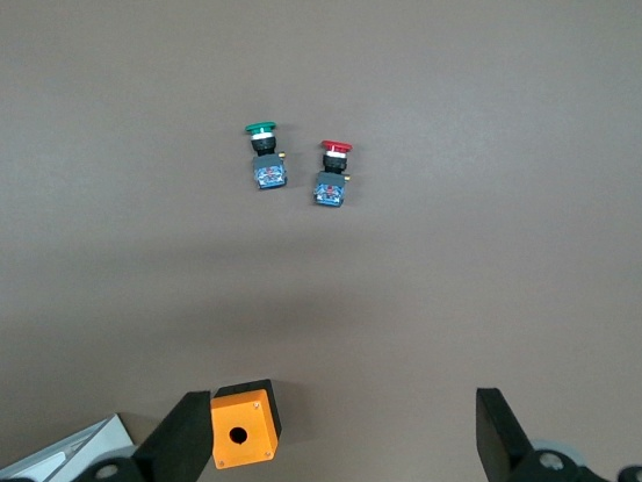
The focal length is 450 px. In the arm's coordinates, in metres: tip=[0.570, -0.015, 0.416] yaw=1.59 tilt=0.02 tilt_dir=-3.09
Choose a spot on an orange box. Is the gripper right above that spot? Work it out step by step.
Orange box: pixel (246, 424)
Spot straight below the gripper: (363, 248)
Error right in the picture ≈ -0.145 m
Error up in the picture ≈ -0.205 m
Picture right, in the arm's axes = (cos(yaw), sin(yaw)) = (cos(1.59), sin(1.59)) = (-0.019, 1.000)
Picture up, in the arm's axes = (-sin(yaw), cos(yaw)) = (-1.000, -0.019)
Move = error right × picture right + error up × picture up = -0.145 × (-0.019, 1.000) + (-0.205) × (-1.000, -0.019) = (0.208, -0.141) m
Goal = tip + move = (0.570, -0.015) + (0.208, -0.141) = (0.778, -0.156) m
Distance to move = √(0.208² + (-0.141)²) = 0.251 m
Lined up (within 0.02 m)? 0.251 ≥ 0.02, so no
